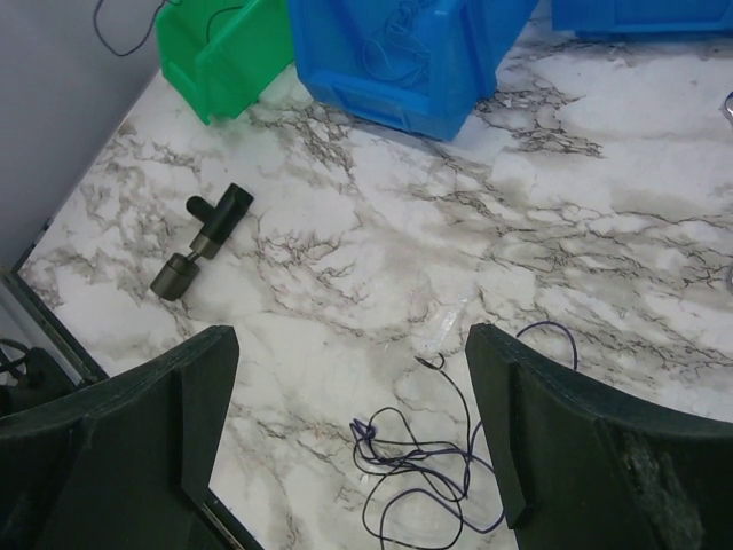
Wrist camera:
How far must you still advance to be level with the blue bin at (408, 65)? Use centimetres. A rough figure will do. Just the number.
34
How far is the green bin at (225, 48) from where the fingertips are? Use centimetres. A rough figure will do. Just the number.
39
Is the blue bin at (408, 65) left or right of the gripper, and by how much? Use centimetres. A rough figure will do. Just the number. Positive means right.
5
